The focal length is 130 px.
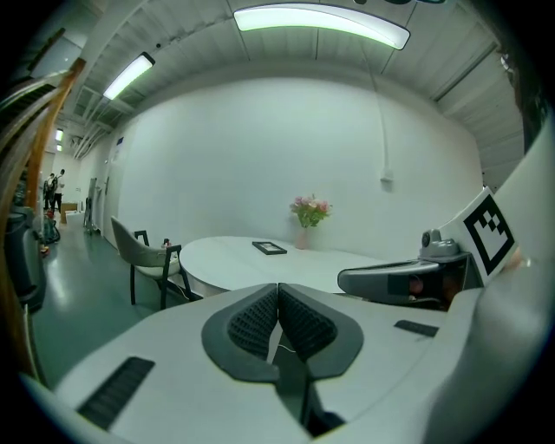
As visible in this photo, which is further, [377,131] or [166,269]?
[377,131]

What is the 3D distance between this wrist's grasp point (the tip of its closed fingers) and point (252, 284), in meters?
0.254

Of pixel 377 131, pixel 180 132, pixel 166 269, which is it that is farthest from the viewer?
pixel 180 132

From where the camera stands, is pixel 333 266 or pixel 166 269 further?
pixel 166 269

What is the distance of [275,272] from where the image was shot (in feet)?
1.360

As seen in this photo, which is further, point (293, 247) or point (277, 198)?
point (277, 198)

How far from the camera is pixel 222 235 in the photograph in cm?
94.9

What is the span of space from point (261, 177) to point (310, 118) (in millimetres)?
607

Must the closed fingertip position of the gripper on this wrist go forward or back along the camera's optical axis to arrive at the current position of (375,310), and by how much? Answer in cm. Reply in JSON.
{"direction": "back", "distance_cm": 6.1}

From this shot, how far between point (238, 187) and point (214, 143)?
0.471 meters

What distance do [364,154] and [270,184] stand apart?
0.746 meters

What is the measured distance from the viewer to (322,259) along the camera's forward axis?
628mm

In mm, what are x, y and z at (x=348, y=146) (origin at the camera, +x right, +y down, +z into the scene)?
(523, -539, 830)

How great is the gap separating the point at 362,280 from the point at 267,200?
0.829m

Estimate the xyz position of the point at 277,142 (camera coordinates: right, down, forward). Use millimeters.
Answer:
(-3, -562, 888)

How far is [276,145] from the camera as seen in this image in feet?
2.919

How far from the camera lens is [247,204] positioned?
3.025ft

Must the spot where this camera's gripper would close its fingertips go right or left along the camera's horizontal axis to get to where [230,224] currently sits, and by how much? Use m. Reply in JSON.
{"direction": "left", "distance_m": 0.358}

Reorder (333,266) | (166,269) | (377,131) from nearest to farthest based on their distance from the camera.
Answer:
(333,266)
(166,269)
(377,131)

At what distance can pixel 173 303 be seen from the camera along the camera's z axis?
92.0cm

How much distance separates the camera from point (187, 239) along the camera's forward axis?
994 mm

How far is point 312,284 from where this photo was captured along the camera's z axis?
369mm

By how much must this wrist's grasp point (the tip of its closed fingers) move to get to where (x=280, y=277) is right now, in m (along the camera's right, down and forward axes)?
(0.002, 0.129, 0.280)

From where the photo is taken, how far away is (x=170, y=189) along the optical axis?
1.021 meters

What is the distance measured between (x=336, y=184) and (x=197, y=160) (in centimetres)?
114.1

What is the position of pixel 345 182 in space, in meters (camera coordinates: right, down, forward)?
(0.477, -0.254, 0.842)

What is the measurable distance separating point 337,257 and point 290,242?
32.8cm
